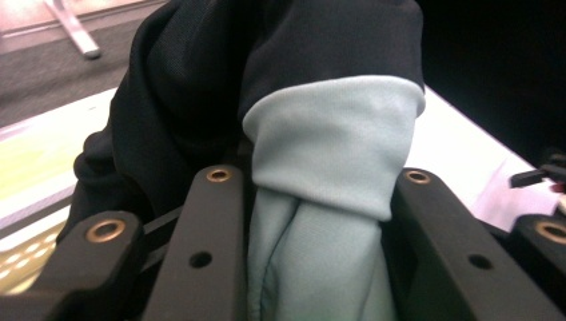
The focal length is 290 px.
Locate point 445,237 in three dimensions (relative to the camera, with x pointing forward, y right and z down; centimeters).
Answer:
(6.0, 3.4, 1.6)

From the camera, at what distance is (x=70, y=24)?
4.841ft

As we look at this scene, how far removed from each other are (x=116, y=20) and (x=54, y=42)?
0.35 metres

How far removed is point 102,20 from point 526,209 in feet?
6.57

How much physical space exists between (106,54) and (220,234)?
1.75 m

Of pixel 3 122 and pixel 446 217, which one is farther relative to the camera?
pixel 3 122

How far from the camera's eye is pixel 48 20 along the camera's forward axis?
1469mm

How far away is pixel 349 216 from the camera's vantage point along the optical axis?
6.8 cm

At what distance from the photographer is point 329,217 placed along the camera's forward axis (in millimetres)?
67

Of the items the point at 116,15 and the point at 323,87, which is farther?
the point at 116,15

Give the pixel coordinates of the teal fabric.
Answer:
(321,201)

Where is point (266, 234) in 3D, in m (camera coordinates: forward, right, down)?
(0.072, -0.004, 0.018)

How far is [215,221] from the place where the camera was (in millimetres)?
64

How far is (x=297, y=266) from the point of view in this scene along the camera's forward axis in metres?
0.07

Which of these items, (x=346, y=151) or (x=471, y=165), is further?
(x=471, y=165)

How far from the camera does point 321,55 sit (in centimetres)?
7.0

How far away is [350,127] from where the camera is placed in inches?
2.64
